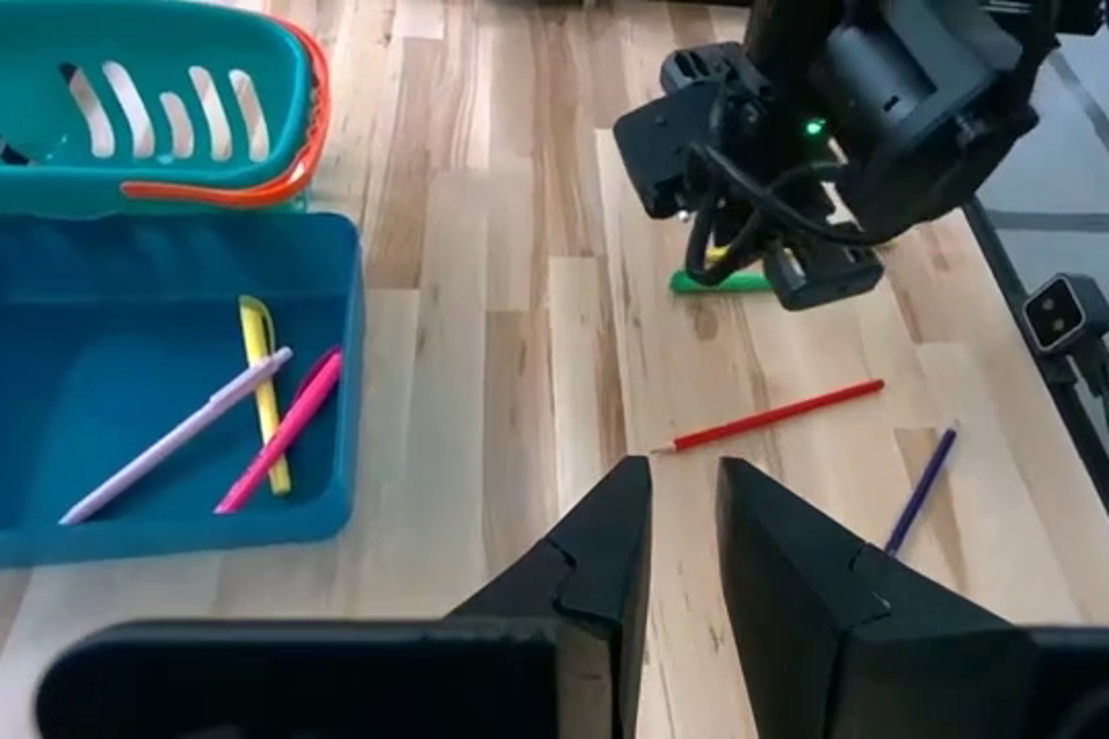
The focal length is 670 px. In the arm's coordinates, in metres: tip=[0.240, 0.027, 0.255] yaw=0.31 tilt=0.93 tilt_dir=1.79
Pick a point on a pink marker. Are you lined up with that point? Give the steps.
Pink marker: at (315, 389)
Spot straight below the gripper: (591, 707)
Error right in the image ~ -0.171 m
Error up in the image ~ 0.167 m
Image right, in the arm's axes = (cos(yaw), sin(yaw)) = (cos(0.31), sin(0.31)) = (0.952, 0.305)
Image up, in the arm's axes = (-sin(yaw), cos(yaw)) = (-0.305, 0.952)
Move = error right * image right + error up * image up = -0.171 * (0.952, 0.305) + 0.167 * (-0.305, 0.952) = (-0.214, 0.107) m
Goal = tip + move = (0.240, 0.027) + (-0.214, 0.107) = (0.026, 0.134) m
Length of the move = sqrt((-0.214)**2 + 0.107**2) = 0.239 m
Lined up (within 0.02 m)? 0.239 >= 0.02, so no
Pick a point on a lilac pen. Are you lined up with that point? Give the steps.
Lilac pen: at (239, 389)
Spot straight below the gripper: (591, 707)
Error right in the image ~ -0.209 m
Error up in the image ~ 0.158 m
Image right, in the arm's axes = (cos(yaw), sin(yaw)) = (cos(0.31), sin(0.31)) = (0.952, 0.305)
Image up, in the arm's axes = (-sin(yaw), cos(yaw)) = (-0.305, 0.952)
Move = error right * image right + error up * image up = -0.209 * (0.952, 0.305) + 0.158 * (-0.305, 0.952) = (-0.247, 0.087) m
Goal = tip + move = (0.240, 0.027) + (-0.247, 0.087) = (-0.007, 0.114) m
Length of the move = sqrt((-0.247)**2 + 0.087**2) = 0.262 m
Lined up (within 0.02 m)? 0.262 >= 0.02, so no
